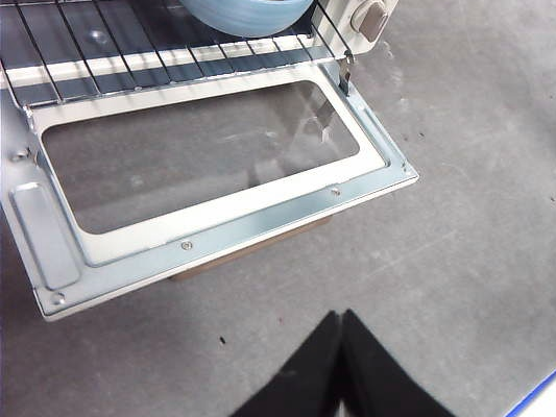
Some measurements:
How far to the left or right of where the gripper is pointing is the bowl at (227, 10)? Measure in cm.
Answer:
left 8.2 cm
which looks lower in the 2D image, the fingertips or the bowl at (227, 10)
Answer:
the fingertips
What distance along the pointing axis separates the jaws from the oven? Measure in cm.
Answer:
28.4 cm
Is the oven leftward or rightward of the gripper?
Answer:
left
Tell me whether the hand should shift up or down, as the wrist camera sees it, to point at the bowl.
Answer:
up
